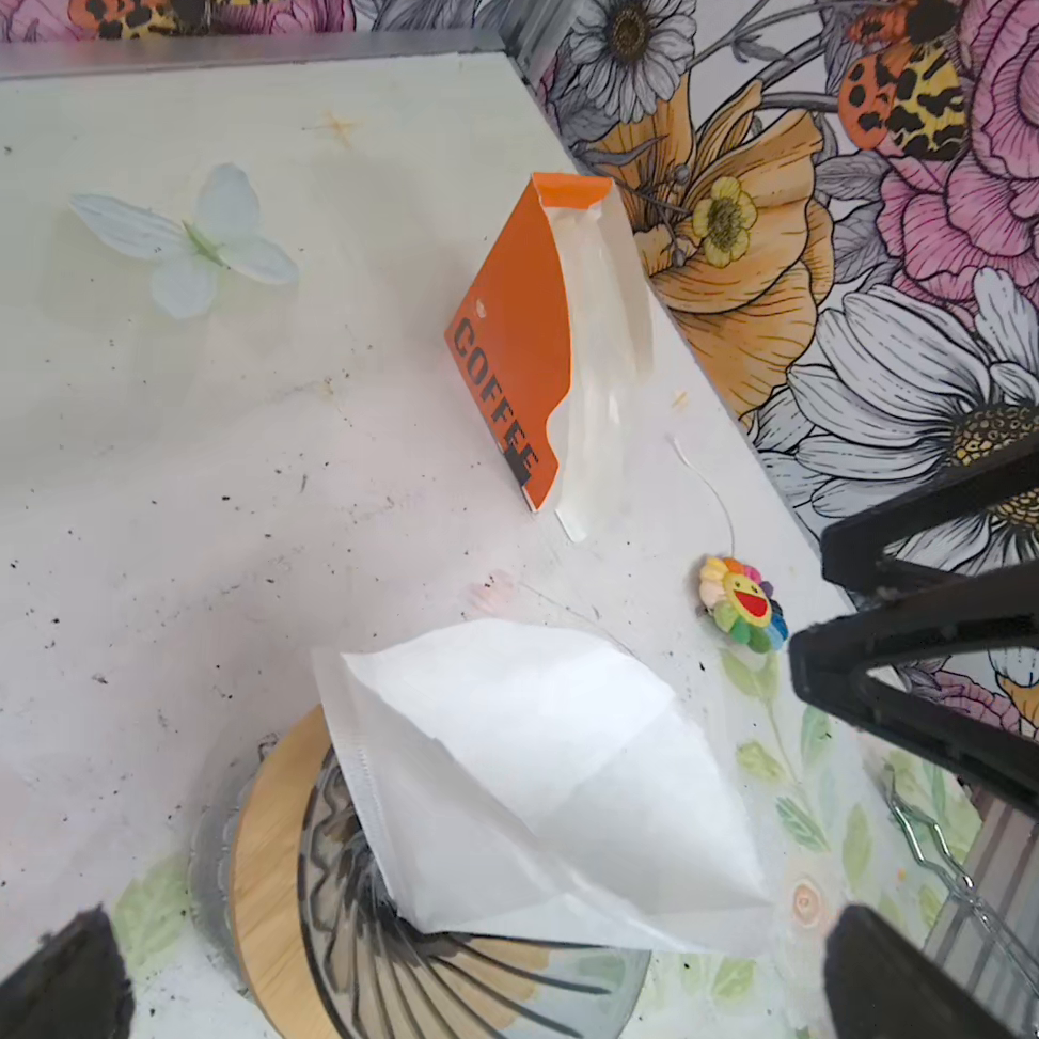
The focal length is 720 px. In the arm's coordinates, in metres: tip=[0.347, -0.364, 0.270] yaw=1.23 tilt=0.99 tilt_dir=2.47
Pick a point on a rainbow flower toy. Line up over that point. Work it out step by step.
Rainbow flower toy: pixel (744, 602)
Going straight down, the gripper lands at: (249, 938)
Error right in the image ≈ 0.322 m
Error up in the image ≈ 0.181 m
Image right, in the arm's axes = (cos(yaw), sin(yaw)) = (cos(1.23), sin(1.23)) = (0.334, 0.942)
Image up, in the arm's axes = (-sin(yaw), cos(yaw)) = (-0.942, 0.334)
Move = error right × image right + error up × image up = 0.322 × (0.334, 0.942) + 0.181 × (-0.942, 0.334) = (-0.063, 0.364) m
Target = tip + move = (0.347, -0.364) + (-0.063, 0.364) = (0.284, 0.000) m
Length of the move = √((-0.063)² + 0.364²) = 0.369 m
Already lined up (within 0.02 m)? 0.369 ≥ 0.02, so no
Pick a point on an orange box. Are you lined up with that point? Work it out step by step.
Orange box: pixel (512, 362)
Going straight down, the gripper lands at: (249, 938)
Error right in the image ≈ 0.124 m
Error up in the image ≈ 0.276 m
Image right, in the arm's axes = (cos(yaw), sin(yaw)) = (cos(1.23), sin(1.23)) = (0.334, 0.942)
Image up, in the arm's axes = (-sin(yaw), cos(yaw)) = (-0.942, 0.334)
Move = error right × image right + error up × image up = 0.124 × (0.334, 0.942) + 0.276 × (-0.942, 0.334) = (-0.219, 0.209) m
Target = tip + move = (0.347, -0.364) + (-0.219, 0.209) = (0.128, -0.155) m
Length of the move = √((-0.219)² + 0.209²) = 0.303 m
Lined up (within 0.02 m)? 0.303 ≥ 0.02, so no
